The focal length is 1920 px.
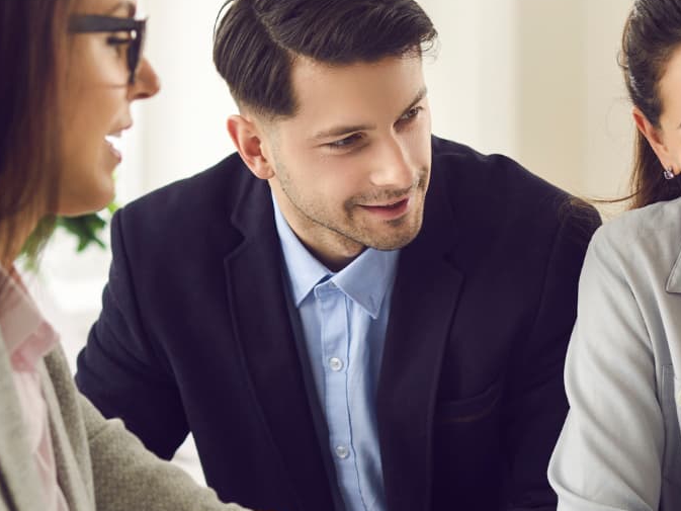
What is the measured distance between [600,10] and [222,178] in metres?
2.98

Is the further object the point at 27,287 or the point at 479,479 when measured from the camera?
the point at 479,479

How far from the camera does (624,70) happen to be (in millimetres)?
2010

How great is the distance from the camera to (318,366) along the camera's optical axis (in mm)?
2285

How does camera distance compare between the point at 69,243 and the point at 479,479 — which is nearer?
the point at 479,479

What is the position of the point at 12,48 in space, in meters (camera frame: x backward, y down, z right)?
(-1.21, -0.13, -0.20)

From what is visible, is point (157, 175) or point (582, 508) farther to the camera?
point (157, 175)

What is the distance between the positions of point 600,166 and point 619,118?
0.15 m

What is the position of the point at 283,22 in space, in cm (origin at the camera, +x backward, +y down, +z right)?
(-219, -26, -6)

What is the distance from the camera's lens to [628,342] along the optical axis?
6.26 feet

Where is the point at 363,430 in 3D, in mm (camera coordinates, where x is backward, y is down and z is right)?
(-2252, 205, 28)

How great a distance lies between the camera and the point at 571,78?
5.16m

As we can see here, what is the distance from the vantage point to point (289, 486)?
2.22 metres

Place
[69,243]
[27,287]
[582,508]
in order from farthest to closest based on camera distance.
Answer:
[69,243] → [582,508] → [27,287]

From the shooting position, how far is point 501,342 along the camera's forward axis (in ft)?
7.22

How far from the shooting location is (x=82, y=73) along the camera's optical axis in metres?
1.26

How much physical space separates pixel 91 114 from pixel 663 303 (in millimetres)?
809

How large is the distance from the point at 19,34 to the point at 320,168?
0.97 meters

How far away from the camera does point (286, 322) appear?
226cm

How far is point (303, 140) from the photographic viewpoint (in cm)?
217

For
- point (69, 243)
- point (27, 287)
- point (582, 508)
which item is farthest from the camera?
point (69, 243)

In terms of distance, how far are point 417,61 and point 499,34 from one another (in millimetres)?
2671

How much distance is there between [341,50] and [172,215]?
0.35 m
